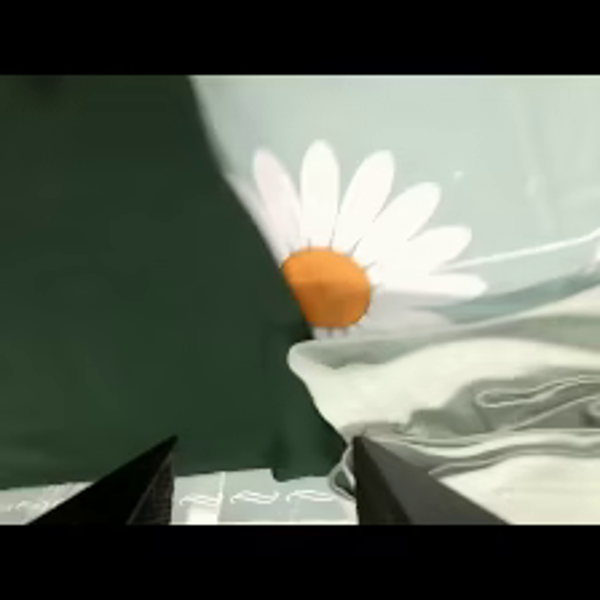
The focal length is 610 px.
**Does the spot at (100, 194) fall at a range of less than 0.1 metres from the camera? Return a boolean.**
False

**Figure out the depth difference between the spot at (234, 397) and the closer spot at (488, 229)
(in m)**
0.079

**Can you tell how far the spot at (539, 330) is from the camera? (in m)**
0.236

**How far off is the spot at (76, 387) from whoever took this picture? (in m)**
0.342

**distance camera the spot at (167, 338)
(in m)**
0.304

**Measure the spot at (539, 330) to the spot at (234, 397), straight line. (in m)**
0.145

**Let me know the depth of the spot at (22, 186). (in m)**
0.278

